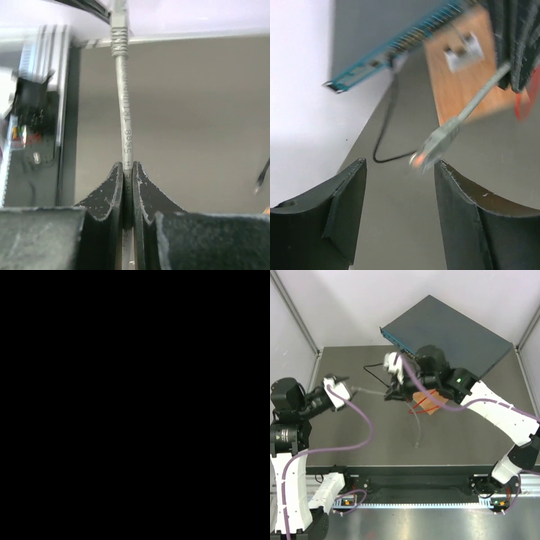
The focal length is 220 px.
1. Need to know the nearer one: the point at column 422, row 34 or the orange-brown wooden board at column 462, row 84.
point at column 422, row 34
2. Which is farther out, the point at column 392, row 159 or the point at column 446, row 217?
point at column 392, row 159
3. distance the point at column 446, row 217 and the orange-brown wooden board at column 462, row 84
Report lengths in metres. Roughly is fine. Digits only.
0.56
